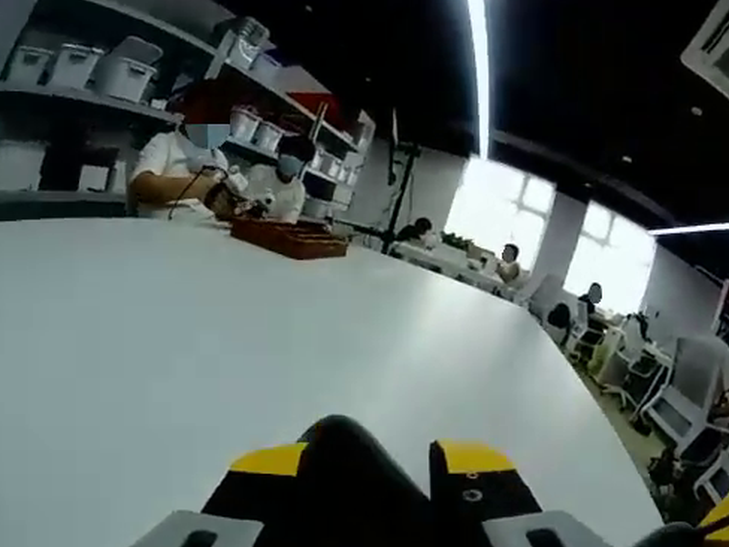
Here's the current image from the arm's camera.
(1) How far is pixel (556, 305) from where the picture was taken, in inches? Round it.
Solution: 181
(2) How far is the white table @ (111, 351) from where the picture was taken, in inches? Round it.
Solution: 8
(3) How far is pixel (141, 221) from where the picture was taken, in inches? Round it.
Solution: 29
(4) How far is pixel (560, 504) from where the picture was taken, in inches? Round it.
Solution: 7
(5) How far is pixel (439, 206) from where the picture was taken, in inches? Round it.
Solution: 205
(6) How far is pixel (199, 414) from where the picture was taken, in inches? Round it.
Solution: 7
